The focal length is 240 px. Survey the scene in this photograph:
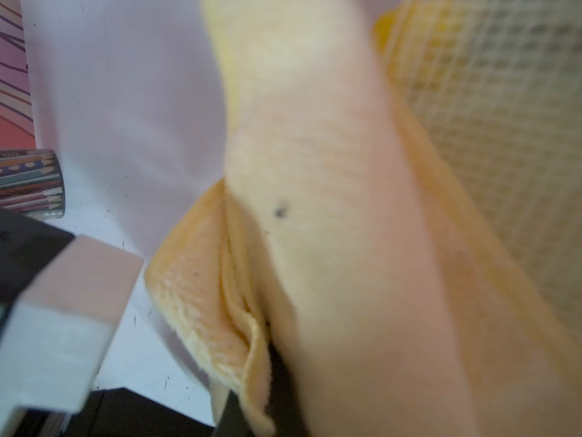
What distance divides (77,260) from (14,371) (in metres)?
0.029

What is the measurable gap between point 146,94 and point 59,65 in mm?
183

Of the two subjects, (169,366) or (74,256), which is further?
(169,366)

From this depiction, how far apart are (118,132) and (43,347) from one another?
167mm

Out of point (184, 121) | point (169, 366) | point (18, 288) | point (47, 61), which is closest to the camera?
point (18, 288)

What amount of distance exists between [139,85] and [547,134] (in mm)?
191

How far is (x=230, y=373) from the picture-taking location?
0.218ft

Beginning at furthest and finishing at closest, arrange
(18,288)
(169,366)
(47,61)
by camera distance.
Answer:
(47,61) > (169,366) > (18,288)

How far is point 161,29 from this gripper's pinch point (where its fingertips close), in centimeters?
16.6

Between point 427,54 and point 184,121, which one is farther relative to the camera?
point 184,121

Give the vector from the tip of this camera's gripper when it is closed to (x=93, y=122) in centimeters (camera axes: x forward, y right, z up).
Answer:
(10.6, -16.8, 13.0)

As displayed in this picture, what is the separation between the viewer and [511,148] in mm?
58

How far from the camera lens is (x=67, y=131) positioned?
24.1cm

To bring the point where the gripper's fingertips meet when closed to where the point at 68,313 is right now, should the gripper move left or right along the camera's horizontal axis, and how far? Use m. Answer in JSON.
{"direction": "left", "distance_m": 0.047}

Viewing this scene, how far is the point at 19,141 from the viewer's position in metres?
0.331

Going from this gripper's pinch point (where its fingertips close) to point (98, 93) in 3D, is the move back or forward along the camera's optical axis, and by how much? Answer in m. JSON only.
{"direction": "forward", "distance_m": 0.092}

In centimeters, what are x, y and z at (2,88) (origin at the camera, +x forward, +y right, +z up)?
(29.8, -39.5, 16.6)

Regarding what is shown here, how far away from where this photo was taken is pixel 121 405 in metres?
0.103

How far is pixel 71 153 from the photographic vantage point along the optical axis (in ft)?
0.794

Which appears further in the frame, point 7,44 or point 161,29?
point 7,44

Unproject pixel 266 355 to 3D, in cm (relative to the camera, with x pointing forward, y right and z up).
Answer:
(6.8, -0.7, -3.6)

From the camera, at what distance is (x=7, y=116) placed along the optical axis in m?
0.312

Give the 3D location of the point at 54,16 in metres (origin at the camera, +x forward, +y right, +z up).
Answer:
(0.222, -0.236, 0.188)

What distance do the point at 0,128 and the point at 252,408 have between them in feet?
1.655

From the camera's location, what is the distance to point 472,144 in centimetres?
6.1

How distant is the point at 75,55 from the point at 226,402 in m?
0.294

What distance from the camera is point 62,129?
0.251m
